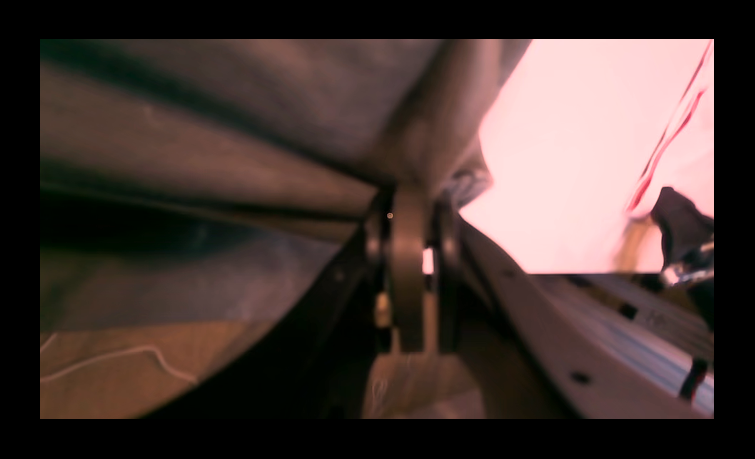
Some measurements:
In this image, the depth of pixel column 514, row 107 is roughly 0.225 m.
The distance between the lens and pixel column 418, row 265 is 0.090 m.
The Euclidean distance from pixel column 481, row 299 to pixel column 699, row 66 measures 0.444 m.
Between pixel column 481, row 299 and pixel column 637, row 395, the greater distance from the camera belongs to pixel column 481, row 299.
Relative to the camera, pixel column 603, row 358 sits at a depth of 0.058 m.
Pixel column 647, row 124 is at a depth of 0.343 m.
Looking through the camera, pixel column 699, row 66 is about 0.357 m away.
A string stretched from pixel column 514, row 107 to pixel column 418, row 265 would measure 0.172 m.
